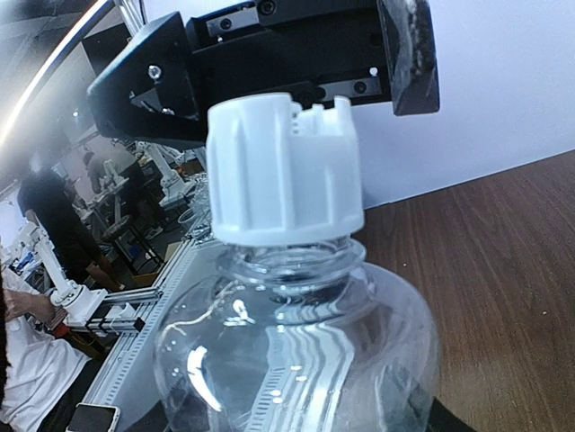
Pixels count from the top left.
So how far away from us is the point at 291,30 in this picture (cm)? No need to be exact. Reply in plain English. Estimated at 12 centimeters.
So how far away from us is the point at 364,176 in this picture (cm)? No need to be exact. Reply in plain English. Estimated at 67 centimeters.
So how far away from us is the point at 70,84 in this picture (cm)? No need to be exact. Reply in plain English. Estimated at 295 centimeters.
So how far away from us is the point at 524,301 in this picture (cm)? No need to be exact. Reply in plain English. Estimated at 32 centimeters.
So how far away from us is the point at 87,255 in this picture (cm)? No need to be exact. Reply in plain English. Estimated at 222 centimeters.
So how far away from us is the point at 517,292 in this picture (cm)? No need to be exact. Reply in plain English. Estimated at 33 centimeters.
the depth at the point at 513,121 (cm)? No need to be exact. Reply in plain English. Estimated at 53 centimeters.
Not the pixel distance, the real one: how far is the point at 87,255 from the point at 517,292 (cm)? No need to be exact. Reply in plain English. Estimated: 282 centimeters.
